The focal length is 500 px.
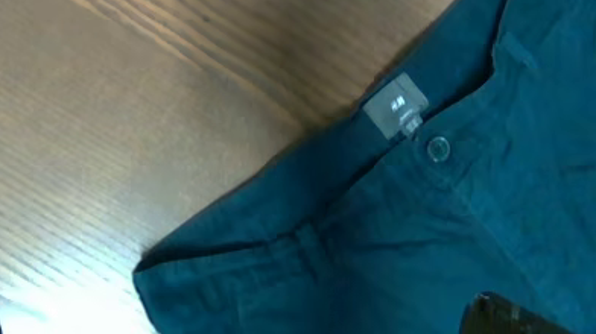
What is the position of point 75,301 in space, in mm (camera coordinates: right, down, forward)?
(-143, 87, 303)

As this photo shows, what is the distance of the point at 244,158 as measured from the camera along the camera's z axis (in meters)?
0.333

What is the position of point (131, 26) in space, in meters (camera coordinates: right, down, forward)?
(-0.112, -0.094, 0.317)

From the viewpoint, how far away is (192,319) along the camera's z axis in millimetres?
320

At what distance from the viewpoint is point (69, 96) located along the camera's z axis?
1.003 ft

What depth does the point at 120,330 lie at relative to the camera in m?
0.310

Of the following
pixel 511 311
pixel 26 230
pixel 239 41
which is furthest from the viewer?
pixel 239 41

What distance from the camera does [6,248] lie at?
29.4 centimetres

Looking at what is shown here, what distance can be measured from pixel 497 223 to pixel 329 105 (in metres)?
0.146

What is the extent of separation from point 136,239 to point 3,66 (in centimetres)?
14.3

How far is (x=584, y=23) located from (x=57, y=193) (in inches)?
15.80

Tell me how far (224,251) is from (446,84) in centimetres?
19.7

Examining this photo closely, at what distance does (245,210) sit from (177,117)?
0.077 meters

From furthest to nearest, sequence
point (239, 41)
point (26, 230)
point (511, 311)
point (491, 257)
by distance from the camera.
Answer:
point (491, 257)
point (239, 41)
point (26, 230)
point (511, 311)

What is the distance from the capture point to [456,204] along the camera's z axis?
362 millimetres

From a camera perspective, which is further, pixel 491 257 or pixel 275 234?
pixel 491 257

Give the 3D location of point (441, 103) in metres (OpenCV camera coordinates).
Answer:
(0.100, -0.045, 0.366)

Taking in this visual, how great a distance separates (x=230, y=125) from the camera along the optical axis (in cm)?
33.1

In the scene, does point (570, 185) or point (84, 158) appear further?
point (570, 185)

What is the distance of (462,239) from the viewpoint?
365mm

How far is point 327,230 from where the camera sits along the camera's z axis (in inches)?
13.55

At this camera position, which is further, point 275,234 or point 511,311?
point 275,234

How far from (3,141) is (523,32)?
0.374m
